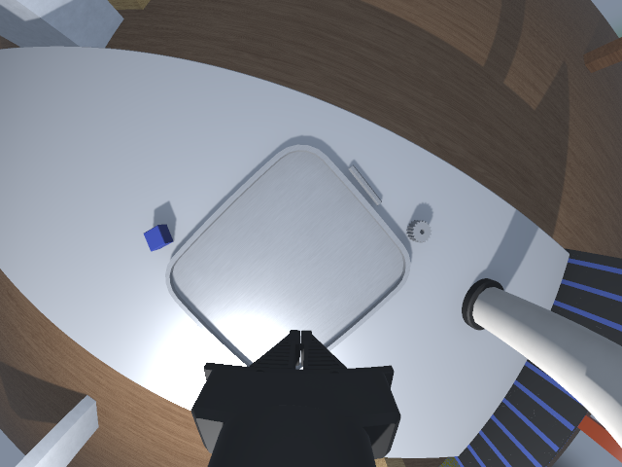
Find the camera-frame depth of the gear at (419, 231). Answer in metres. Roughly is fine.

0.34 metres

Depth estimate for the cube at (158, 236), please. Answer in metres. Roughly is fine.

0.32 metres

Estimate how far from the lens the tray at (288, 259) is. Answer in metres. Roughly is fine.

0.35 metres

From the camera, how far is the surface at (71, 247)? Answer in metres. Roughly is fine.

0.33 metres

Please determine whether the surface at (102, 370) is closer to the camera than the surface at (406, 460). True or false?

true

